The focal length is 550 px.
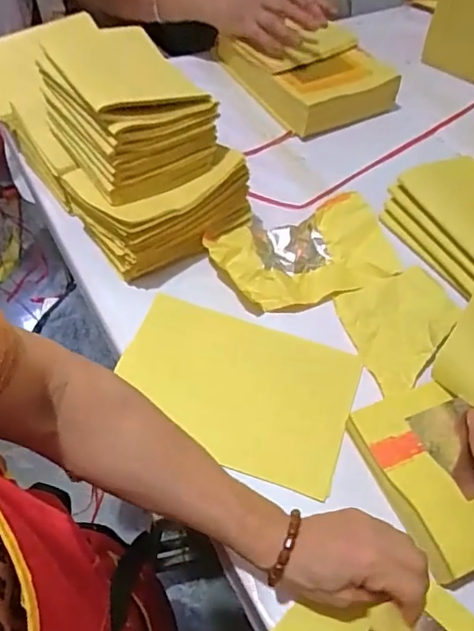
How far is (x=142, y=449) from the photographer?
36.0 centimetres

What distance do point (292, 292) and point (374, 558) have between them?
31.7cm

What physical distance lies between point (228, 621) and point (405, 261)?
3.152 ft

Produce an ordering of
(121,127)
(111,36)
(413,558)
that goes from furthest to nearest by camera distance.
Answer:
1. (111,36)
2. (121,127)
3. (413,558)

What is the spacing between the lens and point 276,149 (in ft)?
2.611

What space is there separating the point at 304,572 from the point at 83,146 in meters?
0.457

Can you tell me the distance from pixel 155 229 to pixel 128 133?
91 millimetres

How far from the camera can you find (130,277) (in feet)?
1.979

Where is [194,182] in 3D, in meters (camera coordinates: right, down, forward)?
(-0.043, -0.133, 0.600)

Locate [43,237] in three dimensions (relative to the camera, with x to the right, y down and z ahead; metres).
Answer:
(-0.642, -0.246, 1.899)

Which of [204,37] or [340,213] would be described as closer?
[340,213]

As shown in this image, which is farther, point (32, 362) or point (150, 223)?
point (150, 223)

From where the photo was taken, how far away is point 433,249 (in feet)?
2.163

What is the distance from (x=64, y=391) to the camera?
1.108 ft

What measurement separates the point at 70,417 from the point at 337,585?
20.8 cm

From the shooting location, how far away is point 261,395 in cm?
56.9

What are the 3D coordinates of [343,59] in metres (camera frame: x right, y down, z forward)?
(0.158, -0.368, 0.872)

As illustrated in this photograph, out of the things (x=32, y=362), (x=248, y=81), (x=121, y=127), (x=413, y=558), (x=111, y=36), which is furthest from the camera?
(x=248, y=81)

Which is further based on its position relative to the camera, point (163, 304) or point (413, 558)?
point (163, 304)

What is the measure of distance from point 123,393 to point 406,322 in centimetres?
35.0

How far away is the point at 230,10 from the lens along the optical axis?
83.5 cm

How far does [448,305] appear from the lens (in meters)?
0.599

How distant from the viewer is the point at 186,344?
577 mm
